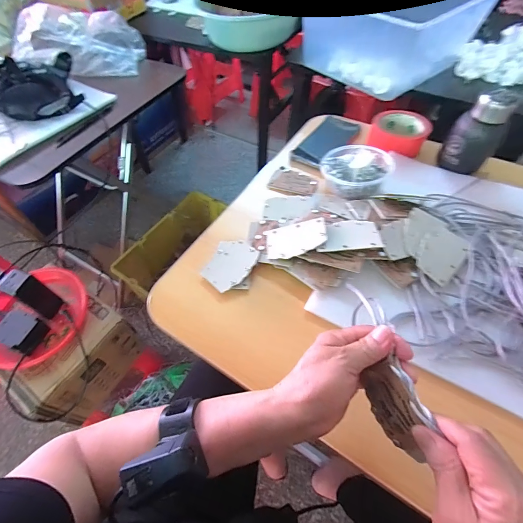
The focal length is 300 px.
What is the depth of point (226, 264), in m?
0.451
